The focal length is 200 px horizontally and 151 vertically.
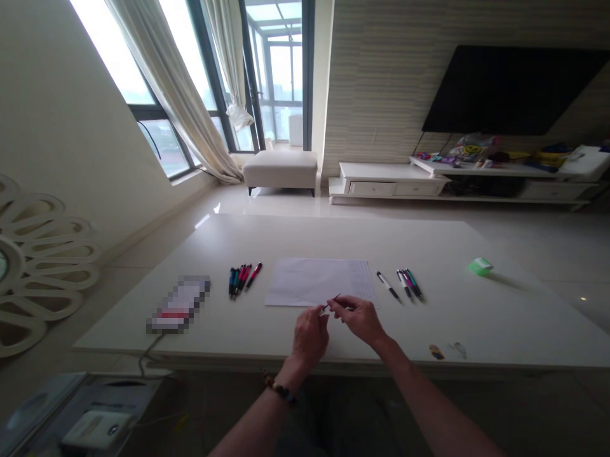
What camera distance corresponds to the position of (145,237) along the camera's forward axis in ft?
5.30

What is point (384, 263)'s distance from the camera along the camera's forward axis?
66.9 cm

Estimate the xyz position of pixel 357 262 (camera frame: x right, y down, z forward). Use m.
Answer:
(0.176, 0.149, 0.673)

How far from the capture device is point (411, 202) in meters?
1.79

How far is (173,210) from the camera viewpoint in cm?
175.9

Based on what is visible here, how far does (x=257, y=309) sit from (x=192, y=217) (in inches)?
72.94

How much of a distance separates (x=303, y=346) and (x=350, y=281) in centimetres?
25.5

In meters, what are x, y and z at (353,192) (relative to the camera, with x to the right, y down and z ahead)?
(0.429, -0.425, 1.760)

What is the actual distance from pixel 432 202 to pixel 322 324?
76.51 inches

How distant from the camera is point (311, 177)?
6.143 feet

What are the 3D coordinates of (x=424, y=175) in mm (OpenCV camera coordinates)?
(1051, -622, 1702)

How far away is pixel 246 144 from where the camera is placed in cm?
294.7

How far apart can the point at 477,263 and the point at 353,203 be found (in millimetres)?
1361

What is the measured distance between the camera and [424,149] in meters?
1.89

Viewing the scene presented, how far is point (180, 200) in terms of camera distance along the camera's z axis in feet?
5.80

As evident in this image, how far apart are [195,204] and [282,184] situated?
3.005ft

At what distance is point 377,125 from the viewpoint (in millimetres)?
1771
